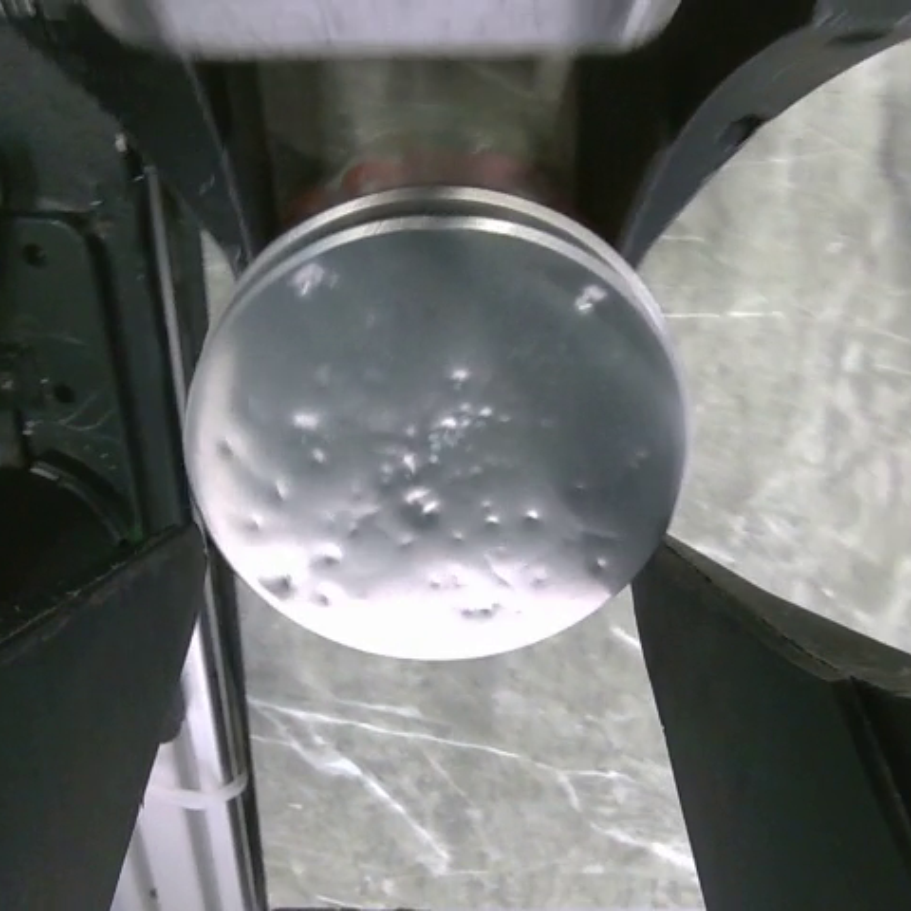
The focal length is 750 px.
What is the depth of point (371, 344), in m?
0.112
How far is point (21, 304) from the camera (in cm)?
20.5
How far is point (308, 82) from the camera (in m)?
0.185
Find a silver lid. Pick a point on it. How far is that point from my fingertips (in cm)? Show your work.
Where the fingertips would meet: at (411, 544), depth ≈ 14.9 cm
Silver lid: at (437, 407), depth ≈ 11.8 cm
Ahead = object depth - fingertip depth = 11.8 - 14.9 = -3.1 cm
Right of the fingertips ≈ 0.5 cm
Down from the fingertips ≈ -2.5 cm
Distance = √(ahead² + right² + down²) = √((-3.1)² + 0.5² + (-2.5)²) = 4.0 cm
